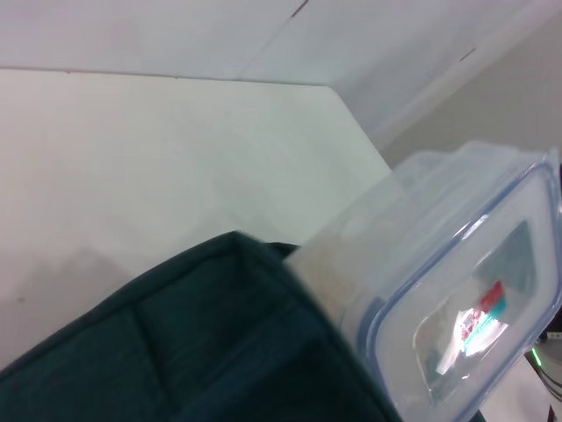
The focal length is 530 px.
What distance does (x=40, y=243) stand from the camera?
0.348m

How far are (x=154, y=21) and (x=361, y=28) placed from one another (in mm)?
346

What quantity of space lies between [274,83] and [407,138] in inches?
37.54

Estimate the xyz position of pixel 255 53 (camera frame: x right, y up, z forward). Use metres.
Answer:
(-0.022, 0.181, 0.607)

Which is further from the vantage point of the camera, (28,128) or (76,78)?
(76,78)

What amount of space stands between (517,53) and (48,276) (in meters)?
1.389

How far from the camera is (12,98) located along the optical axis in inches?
15.61

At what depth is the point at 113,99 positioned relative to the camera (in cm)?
47.5

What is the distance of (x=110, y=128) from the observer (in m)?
0.452

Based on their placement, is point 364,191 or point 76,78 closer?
point 76,78

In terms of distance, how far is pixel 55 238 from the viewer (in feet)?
1.172

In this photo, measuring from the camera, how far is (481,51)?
1224 mm

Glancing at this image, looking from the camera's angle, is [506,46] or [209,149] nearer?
[209,149]

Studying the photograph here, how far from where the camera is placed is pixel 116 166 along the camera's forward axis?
0.433 metres

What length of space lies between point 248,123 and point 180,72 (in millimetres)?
103

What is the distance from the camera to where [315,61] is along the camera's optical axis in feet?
2.372

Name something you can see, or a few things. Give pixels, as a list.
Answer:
- lunch box [457,289]

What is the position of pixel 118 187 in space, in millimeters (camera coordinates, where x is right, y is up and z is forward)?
(-124, 20, 422)
